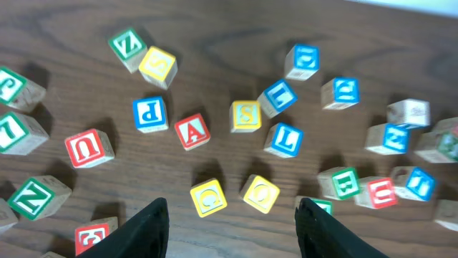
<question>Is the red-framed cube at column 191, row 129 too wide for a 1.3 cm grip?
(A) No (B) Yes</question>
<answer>(B) Yes</answer>
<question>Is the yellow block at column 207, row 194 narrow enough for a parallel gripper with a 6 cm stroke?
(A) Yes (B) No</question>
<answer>(A) Yes</answer>
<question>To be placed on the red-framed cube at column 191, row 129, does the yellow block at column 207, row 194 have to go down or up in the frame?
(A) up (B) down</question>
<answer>(A) up</answer>
